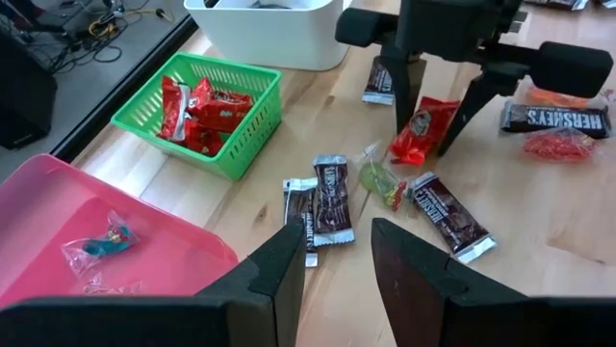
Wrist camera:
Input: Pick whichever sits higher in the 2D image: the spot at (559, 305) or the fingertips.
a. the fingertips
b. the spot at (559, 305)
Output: a
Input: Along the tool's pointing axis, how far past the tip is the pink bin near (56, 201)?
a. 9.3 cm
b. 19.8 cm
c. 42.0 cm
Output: b
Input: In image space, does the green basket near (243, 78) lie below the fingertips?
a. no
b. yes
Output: a
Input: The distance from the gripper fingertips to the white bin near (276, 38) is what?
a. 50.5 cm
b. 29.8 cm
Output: b
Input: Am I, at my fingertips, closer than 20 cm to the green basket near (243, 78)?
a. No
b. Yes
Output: a
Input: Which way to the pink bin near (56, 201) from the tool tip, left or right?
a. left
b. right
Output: a
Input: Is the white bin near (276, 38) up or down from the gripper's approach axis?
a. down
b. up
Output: b
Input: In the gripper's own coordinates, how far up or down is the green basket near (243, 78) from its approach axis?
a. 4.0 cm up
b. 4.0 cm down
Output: a
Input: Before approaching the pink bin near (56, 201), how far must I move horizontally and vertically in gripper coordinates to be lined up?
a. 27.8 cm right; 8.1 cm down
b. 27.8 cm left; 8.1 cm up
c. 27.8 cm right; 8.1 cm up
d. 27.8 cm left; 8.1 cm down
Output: d
